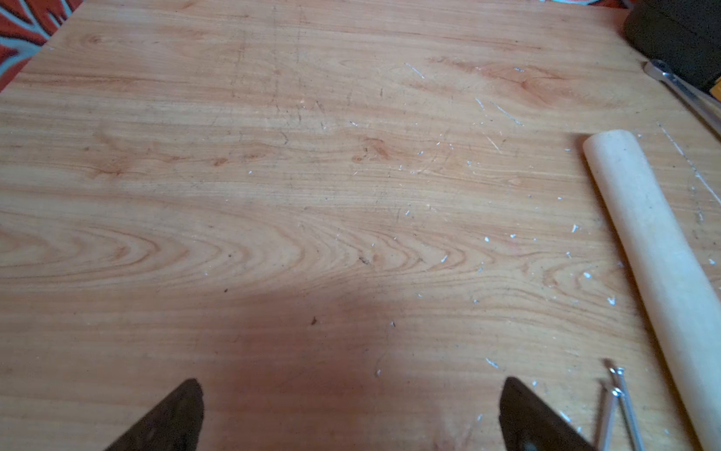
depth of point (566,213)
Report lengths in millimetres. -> Point (566,213) sits about 209 millimetres away.
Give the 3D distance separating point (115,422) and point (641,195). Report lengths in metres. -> roughly 0.319 metres
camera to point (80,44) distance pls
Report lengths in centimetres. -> 25.7 centimetres.
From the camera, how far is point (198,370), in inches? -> 5.6 inches.
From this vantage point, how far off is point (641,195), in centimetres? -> Roughly 19.6 centimetres.
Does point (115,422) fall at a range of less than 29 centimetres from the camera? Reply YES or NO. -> YES
